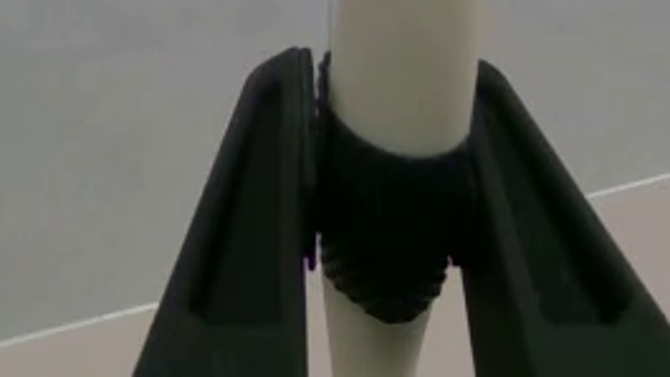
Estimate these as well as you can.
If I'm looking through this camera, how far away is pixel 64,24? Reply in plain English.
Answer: The camera is 0.53 metres from pixel 64,24.
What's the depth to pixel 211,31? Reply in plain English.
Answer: 0.58 metres or so.
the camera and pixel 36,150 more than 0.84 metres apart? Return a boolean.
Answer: false
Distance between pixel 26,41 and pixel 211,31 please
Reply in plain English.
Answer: The distance is about 0.13 metres.
